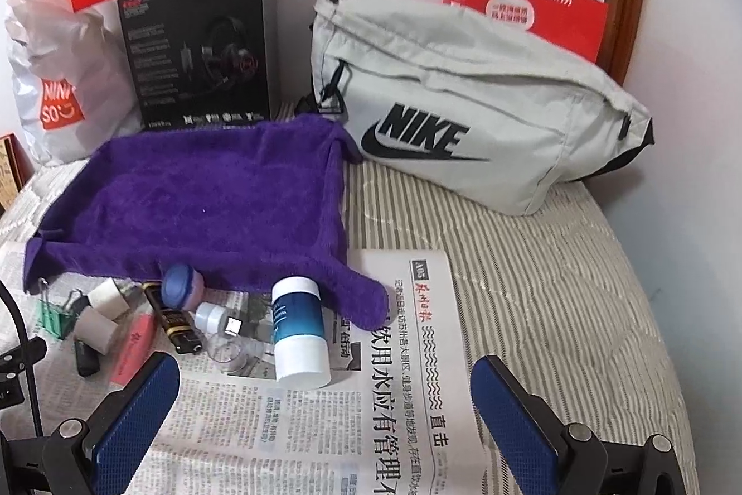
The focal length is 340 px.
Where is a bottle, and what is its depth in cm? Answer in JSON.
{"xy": [297, 327], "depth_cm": 22.2}
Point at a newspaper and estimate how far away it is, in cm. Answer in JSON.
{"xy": [347, 491], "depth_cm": 17.3}
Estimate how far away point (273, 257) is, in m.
0.257
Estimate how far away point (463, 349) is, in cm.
24.1
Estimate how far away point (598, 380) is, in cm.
21.7
